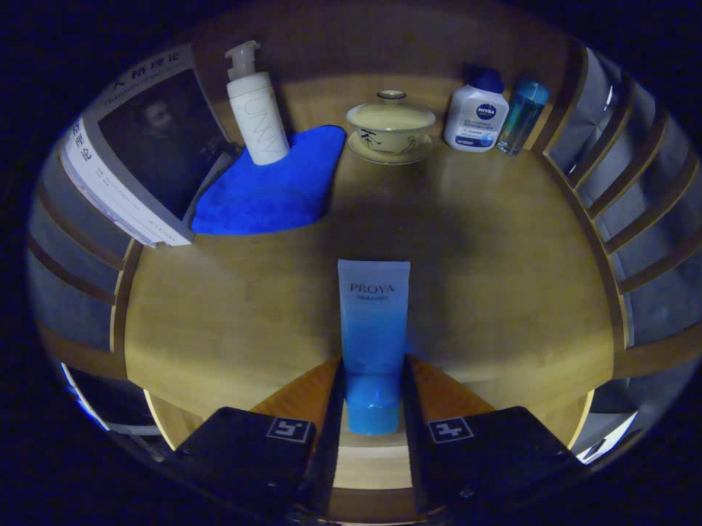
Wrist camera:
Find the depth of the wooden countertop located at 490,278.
0.147 m
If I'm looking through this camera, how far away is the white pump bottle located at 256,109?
0.160 m
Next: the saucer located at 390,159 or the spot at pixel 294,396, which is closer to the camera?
the spot at pixel 294,396
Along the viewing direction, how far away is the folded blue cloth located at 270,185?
0.186 m
